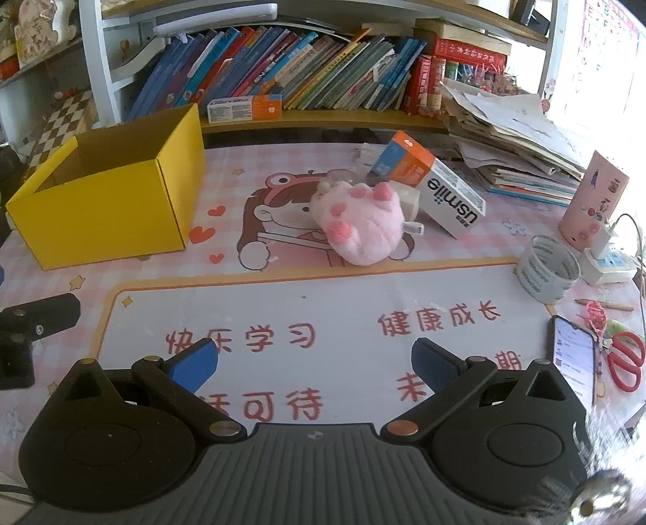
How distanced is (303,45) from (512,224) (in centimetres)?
50.0

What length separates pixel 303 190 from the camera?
16.74 inches

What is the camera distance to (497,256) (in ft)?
1.12

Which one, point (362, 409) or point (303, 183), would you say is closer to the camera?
point (362, 409)

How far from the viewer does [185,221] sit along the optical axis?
340 mm

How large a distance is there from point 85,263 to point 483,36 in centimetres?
86.4

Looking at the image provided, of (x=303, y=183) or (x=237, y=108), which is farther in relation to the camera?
(x=237, y=108)

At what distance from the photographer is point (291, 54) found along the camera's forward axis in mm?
483

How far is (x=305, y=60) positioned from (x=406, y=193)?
0.40 metres

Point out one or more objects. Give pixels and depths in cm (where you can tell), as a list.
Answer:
- plush paw (359,222): 28.0 cm
- phone (573,360)
- tape roll (547,269)
- yellow box (105,206): 26.4 cm
- usmile box (440,190): 32.9 cm

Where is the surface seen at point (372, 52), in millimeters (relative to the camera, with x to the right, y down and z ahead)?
(123, -445, 495)

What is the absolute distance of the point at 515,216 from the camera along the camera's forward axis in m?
0.41

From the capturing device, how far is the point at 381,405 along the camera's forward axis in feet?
0.72

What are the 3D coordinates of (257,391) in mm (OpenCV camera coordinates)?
(-44, 99, 226)

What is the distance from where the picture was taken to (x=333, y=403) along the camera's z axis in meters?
0.22

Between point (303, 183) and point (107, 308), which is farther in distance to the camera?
point (303, 183)

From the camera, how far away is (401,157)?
12.81 inches

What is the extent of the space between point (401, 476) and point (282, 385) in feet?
0.66
